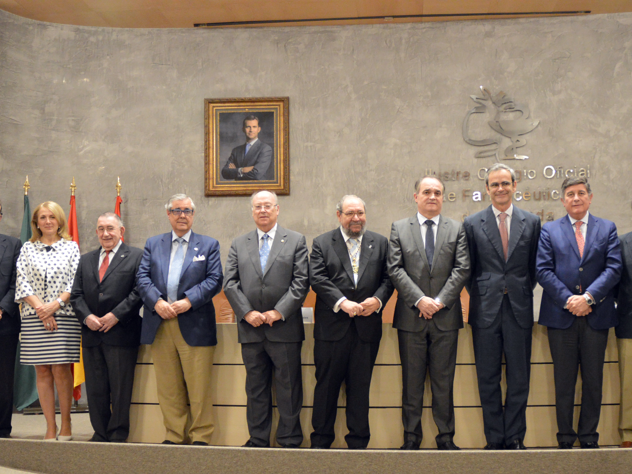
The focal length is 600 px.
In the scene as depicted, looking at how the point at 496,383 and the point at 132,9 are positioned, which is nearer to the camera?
the point at 496,383

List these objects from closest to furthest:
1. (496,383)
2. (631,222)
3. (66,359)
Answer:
(496,383) → (66,359) → (631,222)

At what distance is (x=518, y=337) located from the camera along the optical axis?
3.27 m

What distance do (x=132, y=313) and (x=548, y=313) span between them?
8.20 feet

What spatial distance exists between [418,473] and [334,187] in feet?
12.2

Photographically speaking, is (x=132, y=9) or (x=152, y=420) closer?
(x=152, y=420)

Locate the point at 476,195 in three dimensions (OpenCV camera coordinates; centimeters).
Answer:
(163, -42, 600)

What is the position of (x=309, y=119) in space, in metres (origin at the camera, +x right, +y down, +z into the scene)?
(-0.06, -1.24, 6.30)

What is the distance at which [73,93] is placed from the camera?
648 cm

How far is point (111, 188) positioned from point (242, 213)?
1.41 m

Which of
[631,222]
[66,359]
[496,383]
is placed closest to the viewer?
[496,383]

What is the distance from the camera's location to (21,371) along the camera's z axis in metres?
5.60

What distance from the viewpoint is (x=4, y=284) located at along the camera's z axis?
424 cm

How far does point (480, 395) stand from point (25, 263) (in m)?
2.99

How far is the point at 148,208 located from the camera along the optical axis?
6.37 metres

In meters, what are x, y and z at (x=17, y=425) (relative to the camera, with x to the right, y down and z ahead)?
(-2.47, 1.57, 5.14)

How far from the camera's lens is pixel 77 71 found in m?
6.50

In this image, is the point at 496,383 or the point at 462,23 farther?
the point at 462,23

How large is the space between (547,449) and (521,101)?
388 cm

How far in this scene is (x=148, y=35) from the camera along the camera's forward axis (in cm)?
651

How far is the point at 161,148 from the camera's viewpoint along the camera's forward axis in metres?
6.42

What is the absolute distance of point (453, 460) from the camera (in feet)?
9.48

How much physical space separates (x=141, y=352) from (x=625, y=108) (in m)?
5.12
